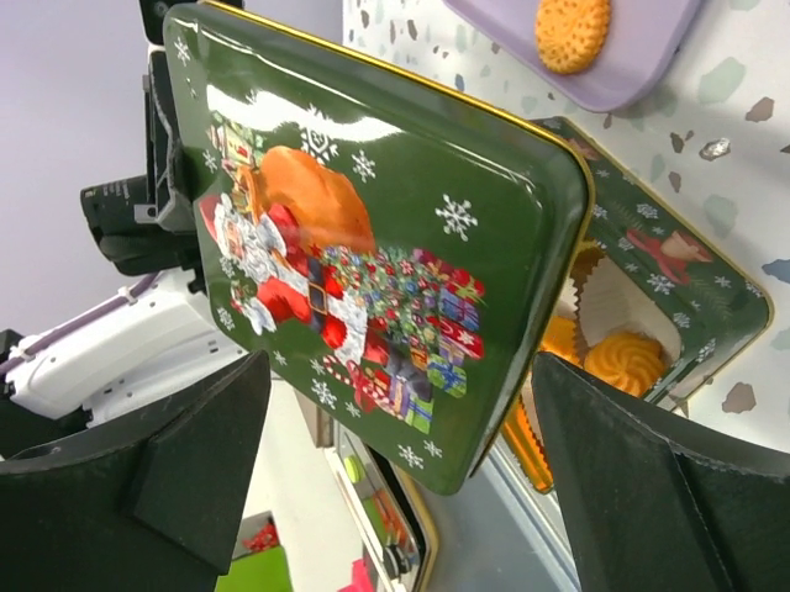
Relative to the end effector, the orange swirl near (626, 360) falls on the right.
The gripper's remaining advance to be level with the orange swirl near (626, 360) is 6 centimeters.
